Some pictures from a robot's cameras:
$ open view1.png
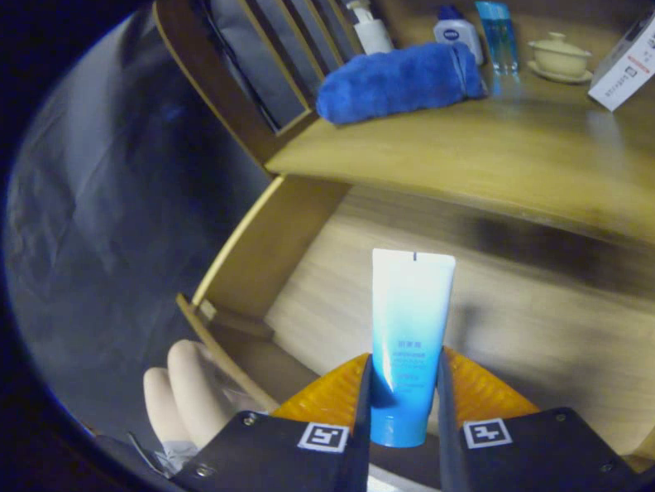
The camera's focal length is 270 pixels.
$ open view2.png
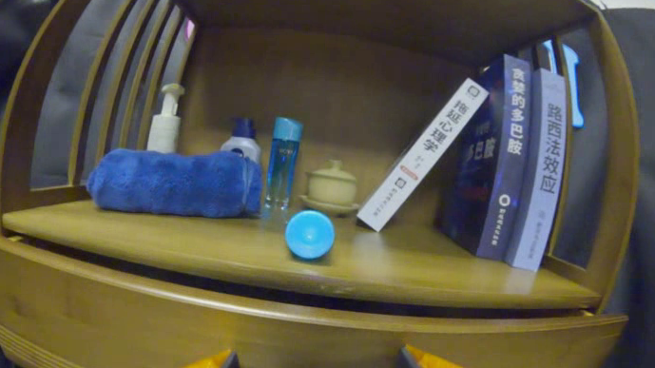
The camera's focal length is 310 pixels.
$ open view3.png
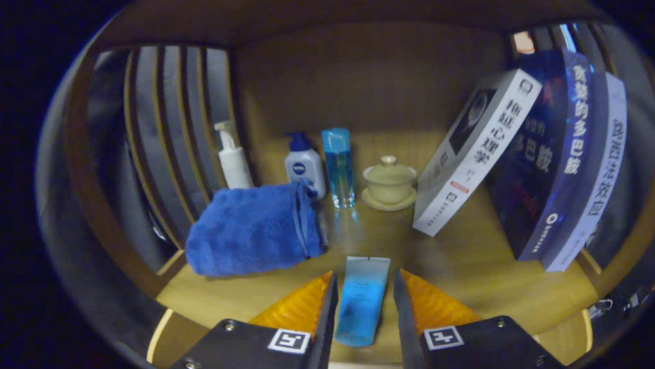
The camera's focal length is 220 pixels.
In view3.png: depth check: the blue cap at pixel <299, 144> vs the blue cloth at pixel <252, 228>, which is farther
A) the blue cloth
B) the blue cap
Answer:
B
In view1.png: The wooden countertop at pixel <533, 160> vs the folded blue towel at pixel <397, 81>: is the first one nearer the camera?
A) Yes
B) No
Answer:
A
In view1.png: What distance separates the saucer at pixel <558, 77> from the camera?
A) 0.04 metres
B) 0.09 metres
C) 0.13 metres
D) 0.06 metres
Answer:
C
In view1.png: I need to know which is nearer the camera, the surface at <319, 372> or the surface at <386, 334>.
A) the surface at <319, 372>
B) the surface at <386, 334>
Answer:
B
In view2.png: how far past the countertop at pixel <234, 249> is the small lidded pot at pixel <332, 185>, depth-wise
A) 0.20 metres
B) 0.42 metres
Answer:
A
